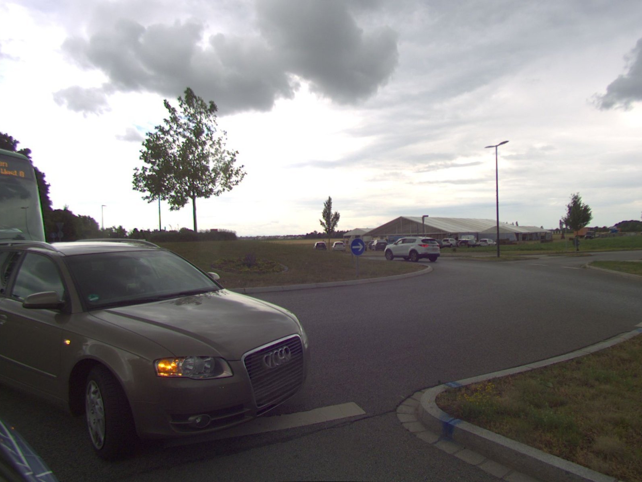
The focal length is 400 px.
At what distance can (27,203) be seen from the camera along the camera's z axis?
7.98 meters

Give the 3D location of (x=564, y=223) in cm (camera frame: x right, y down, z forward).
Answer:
(2617, -181, 4241)

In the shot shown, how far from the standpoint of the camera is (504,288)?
11.0 metres

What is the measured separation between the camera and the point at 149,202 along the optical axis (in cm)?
2023

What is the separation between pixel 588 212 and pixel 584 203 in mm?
988

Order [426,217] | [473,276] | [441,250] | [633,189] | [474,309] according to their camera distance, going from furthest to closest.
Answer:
[426,217] → [441,250] → [473,276] → [474,309] → [633,189]

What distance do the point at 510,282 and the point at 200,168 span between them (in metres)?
14.0

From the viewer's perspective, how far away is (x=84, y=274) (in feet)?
16.6

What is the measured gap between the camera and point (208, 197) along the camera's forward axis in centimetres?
2329

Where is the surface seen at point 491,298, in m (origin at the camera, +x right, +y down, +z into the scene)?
(3.93, 1.29, 9.12)

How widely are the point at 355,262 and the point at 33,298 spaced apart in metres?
14.3

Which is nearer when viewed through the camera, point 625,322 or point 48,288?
point 48,288

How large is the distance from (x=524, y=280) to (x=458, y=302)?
18.3 ft

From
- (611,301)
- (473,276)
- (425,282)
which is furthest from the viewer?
(473,276)

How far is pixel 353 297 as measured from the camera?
30.9 feet

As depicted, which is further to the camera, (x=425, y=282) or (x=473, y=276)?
(x=473, y=276)

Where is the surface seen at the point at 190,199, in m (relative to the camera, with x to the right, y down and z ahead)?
(-6.68, -2.08, 20.75)

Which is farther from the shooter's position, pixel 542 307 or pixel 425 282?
pixel 425 282

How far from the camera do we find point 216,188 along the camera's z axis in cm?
2240

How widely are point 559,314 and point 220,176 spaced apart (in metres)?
17.8

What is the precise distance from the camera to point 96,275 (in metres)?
5.21

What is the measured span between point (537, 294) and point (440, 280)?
374 cm

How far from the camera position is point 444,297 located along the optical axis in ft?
30.6
